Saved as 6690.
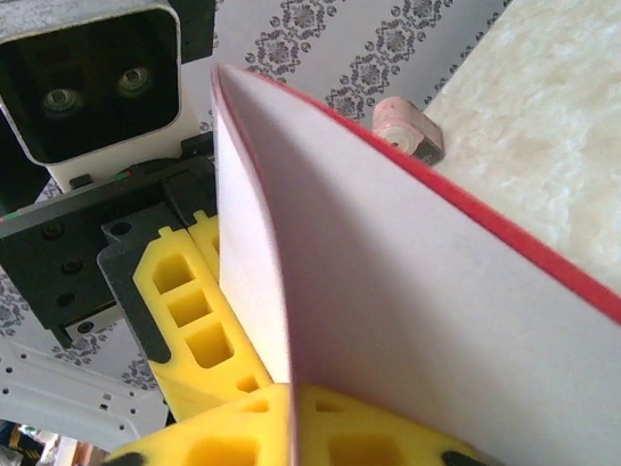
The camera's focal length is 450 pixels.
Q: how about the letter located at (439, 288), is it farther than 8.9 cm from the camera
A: no
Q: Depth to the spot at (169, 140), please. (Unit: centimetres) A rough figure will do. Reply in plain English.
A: The camera is separated from the spot at (169, 140) by 16 cm.
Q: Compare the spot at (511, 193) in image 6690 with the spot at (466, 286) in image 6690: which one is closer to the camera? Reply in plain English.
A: When the spot at (511, 193) in image 6690 and the spot at (466, 286) in image 6690 are compared by distance to the camera, the closer is the spot at (466, 286) in image 6690.
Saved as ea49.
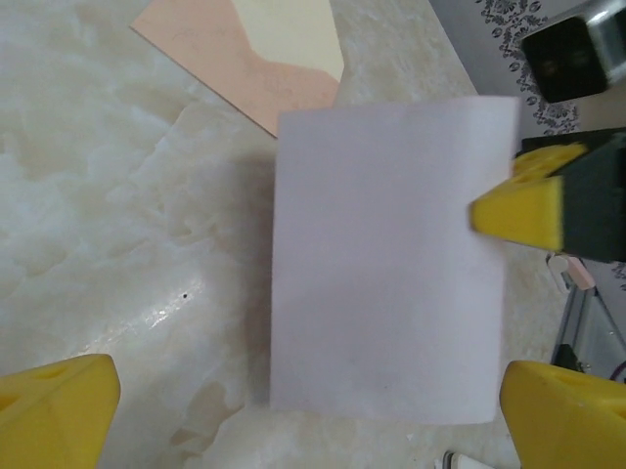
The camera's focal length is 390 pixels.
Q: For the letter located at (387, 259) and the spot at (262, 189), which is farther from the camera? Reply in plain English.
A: Of the letter located at (387, 259) and the spot at (262, 189), the one farther from the camera is the spot at (262, 189).
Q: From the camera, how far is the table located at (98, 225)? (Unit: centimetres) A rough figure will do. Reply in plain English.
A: The range from the camera to the table located at (98, 225) is 21 cm.
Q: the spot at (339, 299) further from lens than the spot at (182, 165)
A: no
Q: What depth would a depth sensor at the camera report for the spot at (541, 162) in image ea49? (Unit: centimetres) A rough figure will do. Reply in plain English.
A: The distance between the lens and the spot at (541, 162) in image ea49 is 19 cm.
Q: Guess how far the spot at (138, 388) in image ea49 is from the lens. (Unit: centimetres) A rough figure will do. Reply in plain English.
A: By my estimate, the spot at (138, 388) in image ea49 is 20 cm from the camera.
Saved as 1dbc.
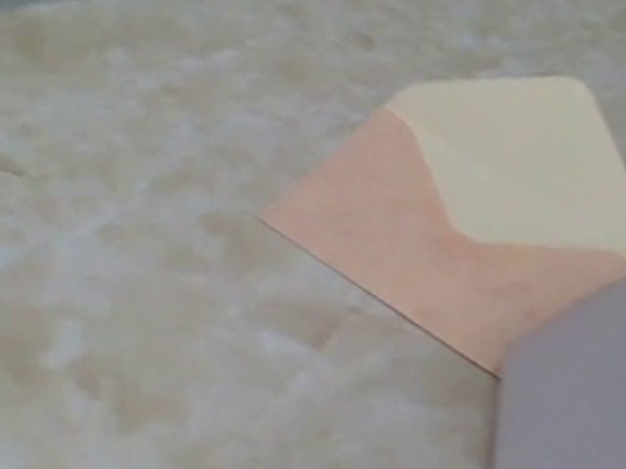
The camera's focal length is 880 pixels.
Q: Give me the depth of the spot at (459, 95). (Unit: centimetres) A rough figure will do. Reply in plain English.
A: The spot at (459, 95) sits 51 cm from the camera.
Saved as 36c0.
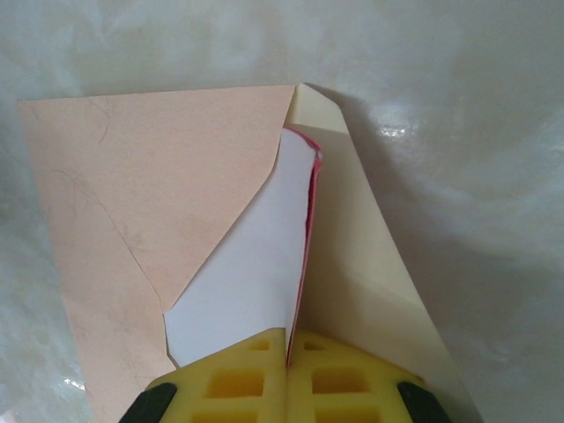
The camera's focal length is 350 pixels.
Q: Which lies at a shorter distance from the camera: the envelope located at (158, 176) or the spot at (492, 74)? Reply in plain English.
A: Of the envelope located at (158, 176) and the spot at (492, 74), the lower depth value goes to the spot at (492, 74).
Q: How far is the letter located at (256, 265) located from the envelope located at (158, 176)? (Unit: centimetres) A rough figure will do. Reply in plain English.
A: distance from the letter located at (256, 265) to the envelope located at (158, 176) is roughly 4 cm
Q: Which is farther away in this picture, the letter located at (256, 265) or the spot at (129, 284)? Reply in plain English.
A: Of the letter located at (256, 265) and the spot at (129, 284), the one with the larger depth is the spot at (129, 284).
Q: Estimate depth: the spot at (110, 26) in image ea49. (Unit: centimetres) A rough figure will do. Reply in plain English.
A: The spot at (110, 26) in image ea49 is at a depth of 24 cm.
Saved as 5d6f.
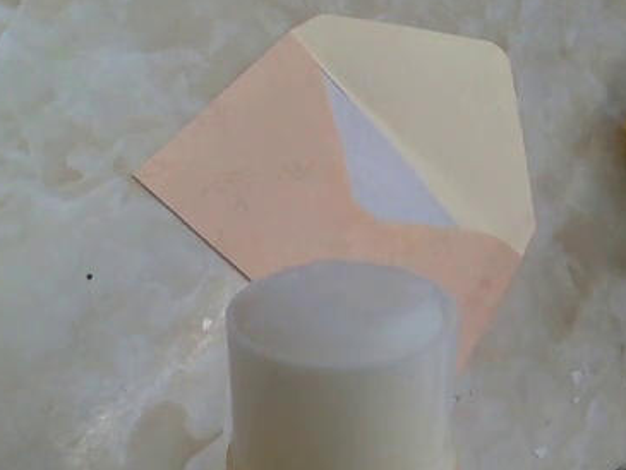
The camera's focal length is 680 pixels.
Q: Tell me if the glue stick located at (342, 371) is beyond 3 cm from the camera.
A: yes
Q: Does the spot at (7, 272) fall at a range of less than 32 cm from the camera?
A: yes
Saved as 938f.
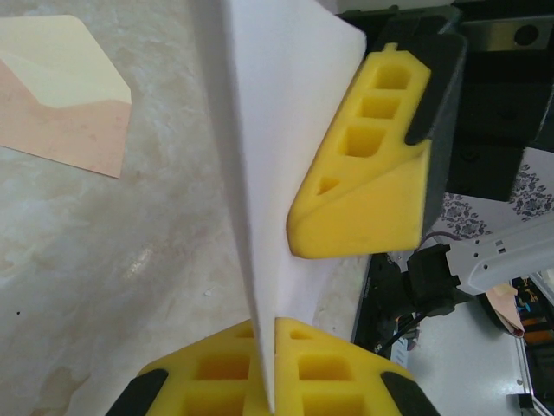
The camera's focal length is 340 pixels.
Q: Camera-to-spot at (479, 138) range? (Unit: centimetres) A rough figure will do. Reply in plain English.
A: In camera coordinates, the spot at (479, 138) has a depth of 12 cm.
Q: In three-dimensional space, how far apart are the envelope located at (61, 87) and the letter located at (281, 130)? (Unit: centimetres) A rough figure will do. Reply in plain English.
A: The 3D distance between the envelope located at (61, 87) and the letter located at (281, 130) comes to 39 cm.
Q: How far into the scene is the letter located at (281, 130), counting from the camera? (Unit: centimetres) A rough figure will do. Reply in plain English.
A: The depth at the letter located at (281, 130) is 7 cm.
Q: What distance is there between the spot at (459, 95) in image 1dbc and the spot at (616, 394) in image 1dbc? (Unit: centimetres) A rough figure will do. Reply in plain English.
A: The Euclidean distance from the spot at (459, 95) in image 1dbc to the spot at (616, 394) in image 1dbc measures 25 cm.
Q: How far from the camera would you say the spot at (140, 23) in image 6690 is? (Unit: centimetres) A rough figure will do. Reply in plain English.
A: Looking through the camera, the spot at (140, 23) in image 6690 is about 10 cm away.
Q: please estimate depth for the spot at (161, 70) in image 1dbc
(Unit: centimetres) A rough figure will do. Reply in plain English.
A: The z-distance from the camera to the spot at (161, 70) in image 1dbc is 48 cm.
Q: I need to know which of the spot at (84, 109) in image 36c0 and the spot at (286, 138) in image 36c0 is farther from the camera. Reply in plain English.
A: Comparing the spot at (286, 138) in image 36c0 and the spot at (84, 109) in image 36c0, the more distant object is the spot at (84, 109) in image 36c0.
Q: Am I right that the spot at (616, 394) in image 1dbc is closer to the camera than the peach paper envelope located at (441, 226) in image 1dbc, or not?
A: yes
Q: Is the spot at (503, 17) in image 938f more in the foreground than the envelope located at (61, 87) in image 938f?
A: yes
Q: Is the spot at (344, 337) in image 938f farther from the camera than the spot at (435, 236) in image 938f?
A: no
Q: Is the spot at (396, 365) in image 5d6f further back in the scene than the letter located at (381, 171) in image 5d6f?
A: no
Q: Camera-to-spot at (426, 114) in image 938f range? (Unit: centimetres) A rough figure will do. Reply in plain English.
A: The spot at (426, 114) in image 938f is at a depth of 8 cm.
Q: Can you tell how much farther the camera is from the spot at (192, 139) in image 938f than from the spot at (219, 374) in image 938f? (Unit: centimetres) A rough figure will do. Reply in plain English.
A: From the camera, the spot at (192, 139) in image 938f is more distant than the spot at (219, 374) in image 938f by 39 cm.
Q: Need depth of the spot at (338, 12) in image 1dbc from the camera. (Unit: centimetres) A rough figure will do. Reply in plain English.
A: In camera coordinates, the spot at (338, 12) in image 1dbc has a depth of 54 cm.
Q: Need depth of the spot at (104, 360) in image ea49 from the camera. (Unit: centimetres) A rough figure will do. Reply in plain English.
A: The camera's distance to the spot at (104, 360) in image ea49 comes out to 9 cm.
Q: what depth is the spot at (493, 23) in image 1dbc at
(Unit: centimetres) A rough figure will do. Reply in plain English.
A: The distance between the lens and the spot at (493, 23) in image 1dbc is 56 cm.
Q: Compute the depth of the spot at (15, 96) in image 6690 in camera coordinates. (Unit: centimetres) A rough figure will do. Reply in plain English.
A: The camera is separated from the spot at (15, 96) in image 6690 by 10 cm.
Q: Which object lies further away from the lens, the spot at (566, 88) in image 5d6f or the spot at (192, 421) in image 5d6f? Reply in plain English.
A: Checking the spot at (566, 88) in image 5d6f against the spot at (192, 421) in image 5d6f, the farther from the camera turns out to be the spot at (566, 88) in image 5d6f.
